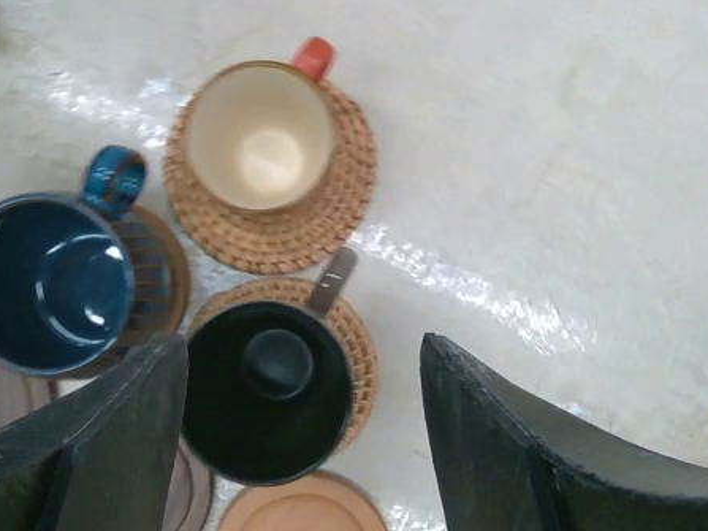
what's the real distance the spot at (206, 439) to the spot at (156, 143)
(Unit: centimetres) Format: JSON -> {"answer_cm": 16.1}
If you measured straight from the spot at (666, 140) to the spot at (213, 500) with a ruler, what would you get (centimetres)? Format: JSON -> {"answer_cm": 29.3}
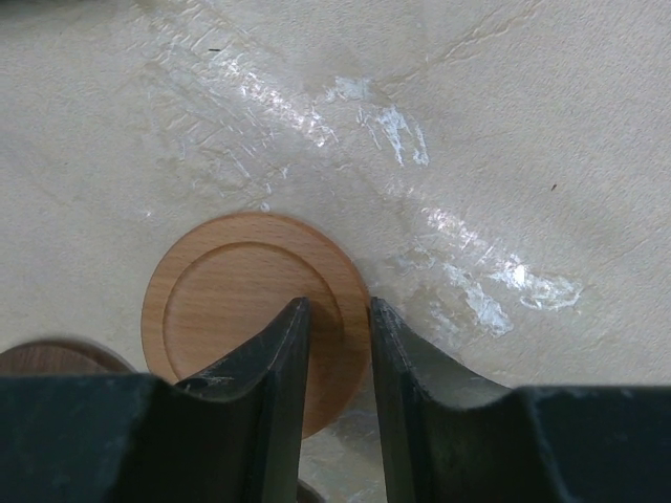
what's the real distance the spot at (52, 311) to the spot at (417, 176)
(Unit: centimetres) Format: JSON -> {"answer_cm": 15.8}
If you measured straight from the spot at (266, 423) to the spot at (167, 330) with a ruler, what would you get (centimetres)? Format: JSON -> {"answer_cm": 10.7}
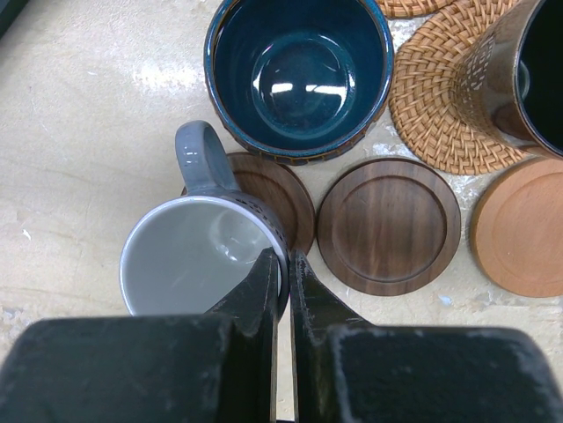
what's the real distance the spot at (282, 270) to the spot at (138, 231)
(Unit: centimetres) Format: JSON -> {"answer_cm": 5.6}
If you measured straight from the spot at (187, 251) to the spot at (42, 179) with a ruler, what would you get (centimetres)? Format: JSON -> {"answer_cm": 14.3}
